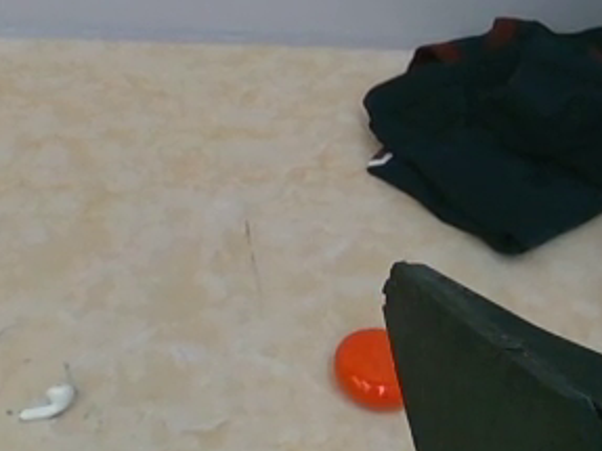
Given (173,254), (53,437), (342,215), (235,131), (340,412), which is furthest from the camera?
(235,131)

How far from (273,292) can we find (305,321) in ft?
0.098

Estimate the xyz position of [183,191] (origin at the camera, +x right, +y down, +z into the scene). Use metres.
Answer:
(-0.085, -0.024, 0.588)

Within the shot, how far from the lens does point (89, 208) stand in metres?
0.567

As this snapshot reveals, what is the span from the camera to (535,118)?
579 millimetres

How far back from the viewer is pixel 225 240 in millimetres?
556

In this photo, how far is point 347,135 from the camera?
649 millimetres

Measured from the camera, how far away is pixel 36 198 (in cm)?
56.9

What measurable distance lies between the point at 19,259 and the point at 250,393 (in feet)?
0.591

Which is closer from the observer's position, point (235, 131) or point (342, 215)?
point (342, 215)

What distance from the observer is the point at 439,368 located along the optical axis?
0.130 m

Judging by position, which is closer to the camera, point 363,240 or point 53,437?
point 53,437

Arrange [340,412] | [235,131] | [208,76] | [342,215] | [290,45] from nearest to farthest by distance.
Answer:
[340,412]
[342,215]
[235,131]
[208,76]
[290,45]

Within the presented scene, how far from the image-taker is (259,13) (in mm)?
730

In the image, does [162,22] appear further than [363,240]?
Yes

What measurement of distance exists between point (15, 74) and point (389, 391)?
424 millimetres

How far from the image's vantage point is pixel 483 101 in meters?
0.605

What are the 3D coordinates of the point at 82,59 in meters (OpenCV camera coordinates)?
(-0.192, -0.146, 0.702)

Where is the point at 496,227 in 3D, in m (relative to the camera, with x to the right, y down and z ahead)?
(0.124, 0.000, 0.562)

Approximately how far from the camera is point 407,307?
14.4 cm

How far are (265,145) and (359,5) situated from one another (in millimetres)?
179

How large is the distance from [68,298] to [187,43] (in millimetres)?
314

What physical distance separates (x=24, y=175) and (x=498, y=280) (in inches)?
13.25
